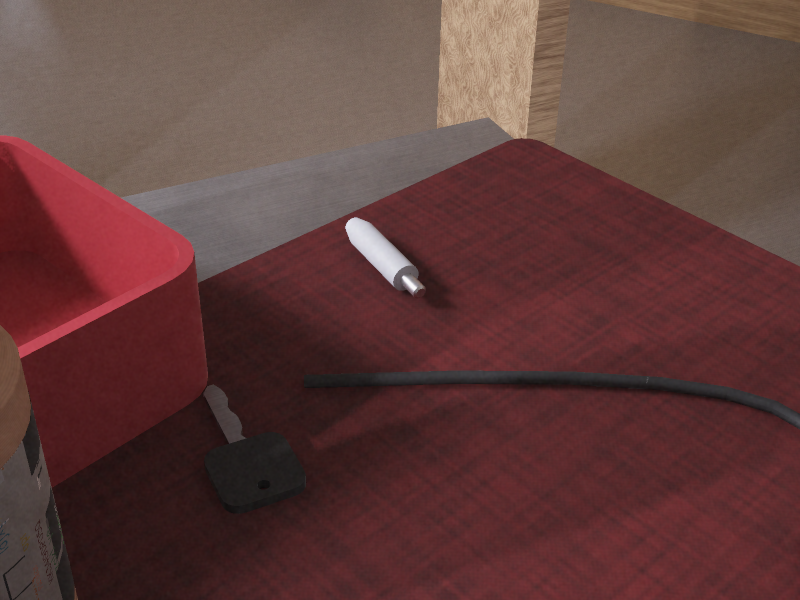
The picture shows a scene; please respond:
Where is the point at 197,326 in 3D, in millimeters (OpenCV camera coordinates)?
(-66, 9, 363)

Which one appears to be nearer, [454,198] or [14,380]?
[14,380]

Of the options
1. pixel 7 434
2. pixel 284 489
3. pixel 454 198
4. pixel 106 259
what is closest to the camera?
pixel 7 434

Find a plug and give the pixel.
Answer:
(385,257)

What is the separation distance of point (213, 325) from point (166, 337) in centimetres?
5.6

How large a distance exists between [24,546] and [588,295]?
0.24 metres

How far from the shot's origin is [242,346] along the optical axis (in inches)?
15.62

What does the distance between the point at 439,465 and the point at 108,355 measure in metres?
0.11

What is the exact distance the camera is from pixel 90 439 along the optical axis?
0.34m

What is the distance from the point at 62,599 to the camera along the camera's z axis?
27.7 centimetres

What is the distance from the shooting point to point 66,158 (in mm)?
2247

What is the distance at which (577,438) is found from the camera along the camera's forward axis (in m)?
0.36

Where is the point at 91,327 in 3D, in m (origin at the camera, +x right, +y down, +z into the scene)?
(-0.089, 0.008, 0.325)

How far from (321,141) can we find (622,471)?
6.631 feet

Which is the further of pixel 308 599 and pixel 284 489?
pixel 284 489

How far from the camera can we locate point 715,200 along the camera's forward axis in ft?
7.07

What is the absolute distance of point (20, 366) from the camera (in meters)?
0.25

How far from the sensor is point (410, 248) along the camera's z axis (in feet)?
1.47
